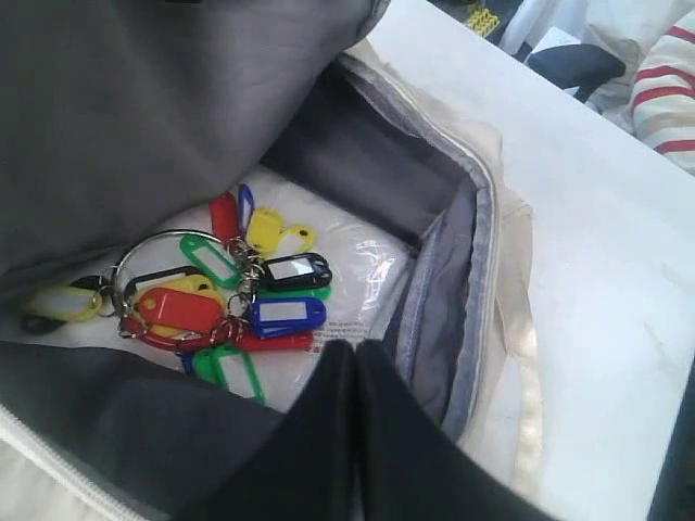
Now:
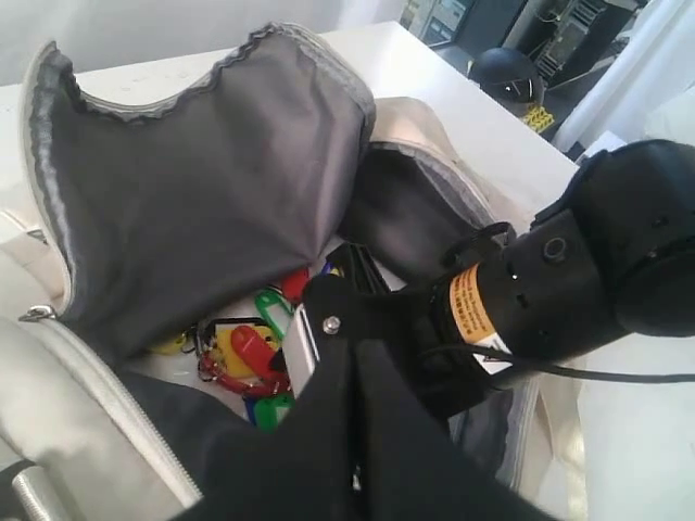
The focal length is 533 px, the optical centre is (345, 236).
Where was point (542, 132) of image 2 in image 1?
[488, 36]
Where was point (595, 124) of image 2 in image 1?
[541, 21]
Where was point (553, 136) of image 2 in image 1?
[499, 38]
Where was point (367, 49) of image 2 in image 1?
out of view
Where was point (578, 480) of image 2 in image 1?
[531, 372]
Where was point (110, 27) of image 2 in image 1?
out of view
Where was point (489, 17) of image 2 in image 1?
out of view
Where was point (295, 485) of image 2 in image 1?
on the gripper
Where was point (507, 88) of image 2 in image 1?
out of view
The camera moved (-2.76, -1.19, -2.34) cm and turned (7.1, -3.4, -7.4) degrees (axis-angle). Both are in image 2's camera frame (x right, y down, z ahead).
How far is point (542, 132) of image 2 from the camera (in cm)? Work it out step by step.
Match in image 1: (488, 36)
Lens distortion: small
Without the rotation = (488, 36) rotated by (-7.1, 3.4, 7.4) degrees = (537, 127)
Disparity in x = 537 - 542 = -5 px, too small to triangulate
Estimated depth ≈ 211.6 cm
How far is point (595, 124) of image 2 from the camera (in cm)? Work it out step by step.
Match in image 1: (541, 21)
Lens distortion: small
Without the rotation = (541, 21) rotated by (-7.1, 3.4, 7.4) degrees = (591, 118)
Disparity in y = 118 - 124 = -6 px, too small to triangulate
Estimated depth ≈ 209.3 cm
